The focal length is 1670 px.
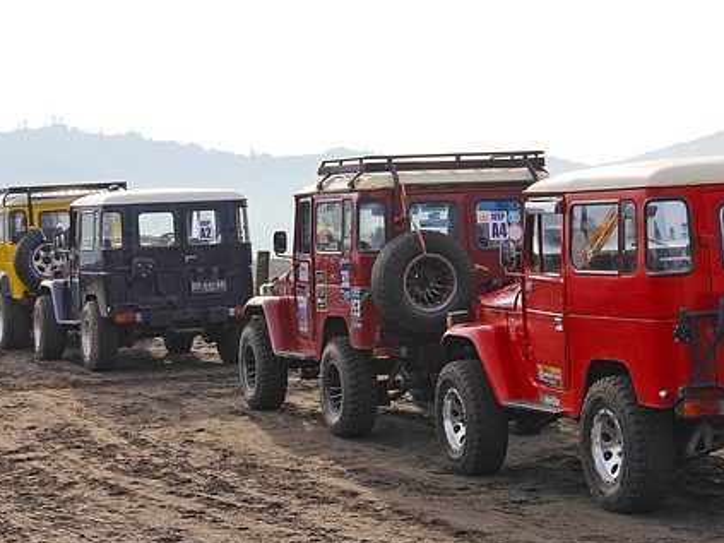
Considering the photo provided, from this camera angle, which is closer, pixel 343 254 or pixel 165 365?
pixel 343 254

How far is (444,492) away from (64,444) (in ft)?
13.8

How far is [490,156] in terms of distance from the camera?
534 inches

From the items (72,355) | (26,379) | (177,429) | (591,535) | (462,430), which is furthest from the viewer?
(72,355)

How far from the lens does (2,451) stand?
13523 millimetres

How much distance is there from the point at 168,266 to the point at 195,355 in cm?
275

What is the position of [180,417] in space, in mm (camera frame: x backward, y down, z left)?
(-15481, 1346, 1678)

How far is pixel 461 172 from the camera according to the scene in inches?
525

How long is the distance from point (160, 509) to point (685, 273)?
12.0ft

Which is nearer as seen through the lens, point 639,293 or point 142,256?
point 639,293

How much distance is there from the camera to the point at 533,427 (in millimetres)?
11417

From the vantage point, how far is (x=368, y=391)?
13.4m

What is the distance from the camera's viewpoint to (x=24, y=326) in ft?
77.9

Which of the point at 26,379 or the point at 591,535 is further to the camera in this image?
the point at 26,379

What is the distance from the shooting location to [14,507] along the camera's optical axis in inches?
425

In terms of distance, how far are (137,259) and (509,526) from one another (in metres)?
10.6

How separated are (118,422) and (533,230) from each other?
574 centimetres

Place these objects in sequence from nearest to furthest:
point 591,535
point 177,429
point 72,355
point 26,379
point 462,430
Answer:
point 591,535 → point 462,430 → point 177,429 → point 26,379 → point 72,355

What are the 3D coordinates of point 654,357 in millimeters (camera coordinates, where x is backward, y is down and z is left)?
(-9278, 473, -1618)

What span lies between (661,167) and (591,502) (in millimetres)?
2258

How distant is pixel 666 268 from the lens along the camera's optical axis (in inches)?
368

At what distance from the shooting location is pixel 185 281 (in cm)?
1970

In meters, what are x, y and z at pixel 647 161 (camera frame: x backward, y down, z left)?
(-9.69, -0.63, -1.65)
